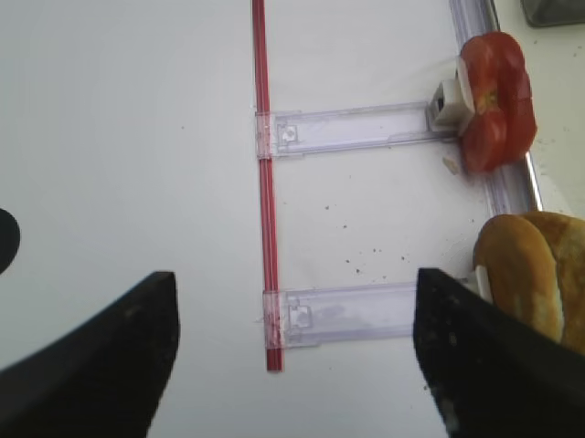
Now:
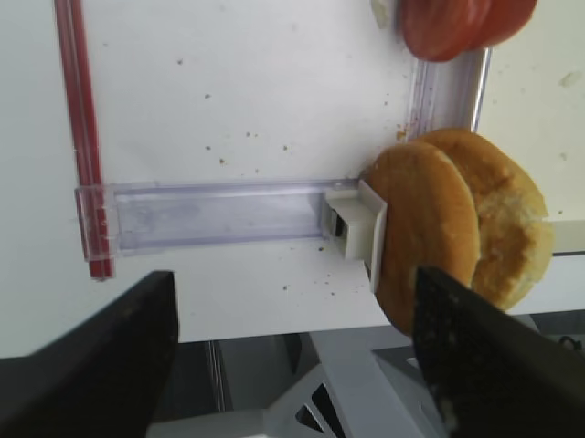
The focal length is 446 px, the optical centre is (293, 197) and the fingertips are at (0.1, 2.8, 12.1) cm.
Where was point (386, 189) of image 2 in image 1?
[483, 260]
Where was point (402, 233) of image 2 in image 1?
[500, 278]
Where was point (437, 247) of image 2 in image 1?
[520, 263]
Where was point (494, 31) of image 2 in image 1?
[517, 143]
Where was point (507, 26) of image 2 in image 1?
[524, 137]
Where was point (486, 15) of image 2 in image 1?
[506, 133]
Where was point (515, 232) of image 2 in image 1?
out of view
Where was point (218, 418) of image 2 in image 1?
out of view
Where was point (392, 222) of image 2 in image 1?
[493, 278]
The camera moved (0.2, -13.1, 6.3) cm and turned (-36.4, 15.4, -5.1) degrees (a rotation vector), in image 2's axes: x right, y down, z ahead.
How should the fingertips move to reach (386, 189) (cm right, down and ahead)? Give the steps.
Same point in image 1: (483, 260)
Lens distortion: small
Corrected for the turn = (483, 260) rotated by (36.4, -15.4, 5.1) degrees = (369, -25)
Shift in y = -25 - 189 = -214 px
Pixels from centre = -25 - 197 = -222 px
Depth = (focal length · move down - pixels from centre · move ahead) / shift = (446 · (-13.1) - (-222) · 6.3) / (-214) = (-5842.6 - (-1398.6)) / (-214) = -4444 / (-214) = 20.8 cm
Right of the camera = (x - centre x) · depth / focal length = (386 - 293) · 20.8 / 446 = 4.3 cm
Down from the camera = (y - centre y) · depth / focal length = (189 - 197) · 20.8 / 446 = -0.4 cm
From the fingertips = (right, down, depth) - fingertips = (4.3, -0.4, 20.8) - (0.1, 2.8, 12.1) = (4.2, -3.2, 8.7) cm
Would the fingertips close on that exact spot? no
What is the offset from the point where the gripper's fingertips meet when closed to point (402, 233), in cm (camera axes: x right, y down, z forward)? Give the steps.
Same point in image 1: (500, 278)
Lens distortion: small
Corrected for the turn = (500, 278) rotated by (36.4, -15.4, 5.1) degrees = (380, -4)
Shift in y = -4 - 233 = -237 px
Pixels from centre = -4 - 197 = -201 px
Depth = (focal length · move down - pixels from centre · move ahead) / shift = (446 · (-13.1) - (-201) · 6.3) / (-237) = (-5842.6 - (-1266.3)) / (-237) = -4576.3 / (-237) = 19.3 cm
Right of the camera = (x - centre x) · depth / focal length = (402 - 293) · 19.3 / 446 = 4.7 cm
Down from the camera = (y - centre y) · depth / focal length = (233 - 197) · 19.3 / 446 = 1.6 cm
From the fingertips = (right, down, depth) - fingertips = (4.7, 1.6, 19.3) - (0.1, 2.8, 12.1) = (4.6, -1.2, 7.2) cm
Would the fingertips close on that exact spot? no
